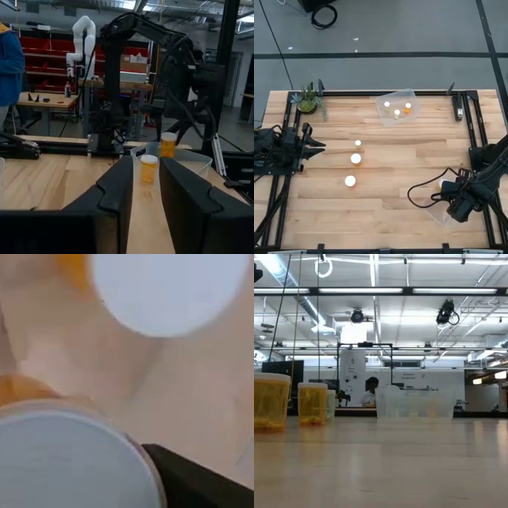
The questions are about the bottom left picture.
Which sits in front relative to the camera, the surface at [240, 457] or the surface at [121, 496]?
The surface at [121, 496]

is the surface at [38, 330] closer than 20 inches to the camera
Yep

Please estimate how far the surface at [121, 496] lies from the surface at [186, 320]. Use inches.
2.9 inches

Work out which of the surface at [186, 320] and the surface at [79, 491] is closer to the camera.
The surface at [79, 491]

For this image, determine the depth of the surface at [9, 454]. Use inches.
3.2 inches

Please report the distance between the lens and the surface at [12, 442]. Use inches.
3.2 inches

